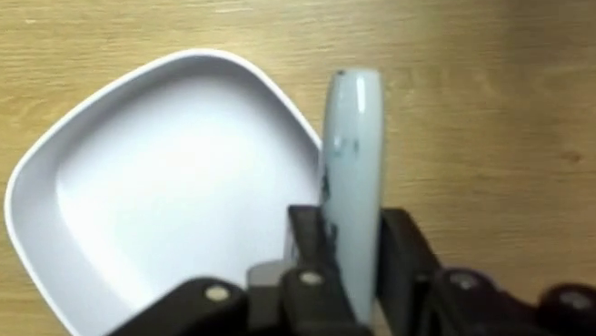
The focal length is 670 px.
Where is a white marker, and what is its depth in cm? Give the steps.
Pixel: (355, 135)
Edges: (322, 194), (380, 196)
Size in pixels = √((380 − 322)² + (196 − 194)²) = 58 px
Actual size ≈ 1.4 cm
Depth = focal length × actual size ÷ size in pixels = 670 × 1.4 ÷ 58 = 16.2 cm
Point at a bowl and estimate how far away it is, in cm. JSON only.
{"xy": [164, 198], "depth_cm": 42.8}
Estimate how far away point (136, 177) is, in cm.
42.5
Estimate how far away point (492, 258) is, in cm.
41.6
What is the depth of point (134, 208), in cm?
43.2
